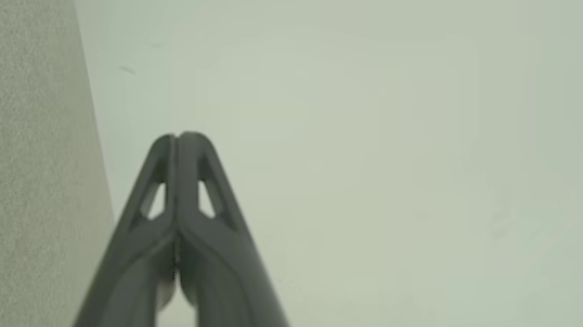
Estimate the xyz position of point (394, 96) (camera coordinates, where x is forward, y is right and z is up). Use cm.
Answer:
(59.5, 10.8, 7.3)

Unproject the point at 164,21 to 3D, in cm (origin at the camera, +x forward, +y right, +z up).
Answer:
(52.8, -13.1, 15.0)

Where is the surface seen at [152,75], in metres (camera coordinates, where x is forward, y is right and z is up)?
(0.555, -0.150, 0.098)

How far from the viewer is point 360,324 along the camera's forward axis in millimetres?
770

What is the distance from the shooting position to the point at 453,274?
729 mm

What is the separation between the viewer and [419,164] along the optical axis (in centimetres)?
64.2

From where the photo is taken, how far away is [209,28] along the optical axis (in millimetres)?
535

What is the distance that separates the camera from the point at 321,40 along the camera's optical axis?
553 millimetres

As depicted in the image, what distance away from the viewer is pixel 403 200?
0.667 meters

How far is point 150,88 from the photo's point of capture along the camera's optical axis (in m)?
0.562

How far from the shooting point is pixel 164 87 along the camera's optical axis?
56.2 cm

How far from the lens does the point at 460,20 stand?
21.89 inches
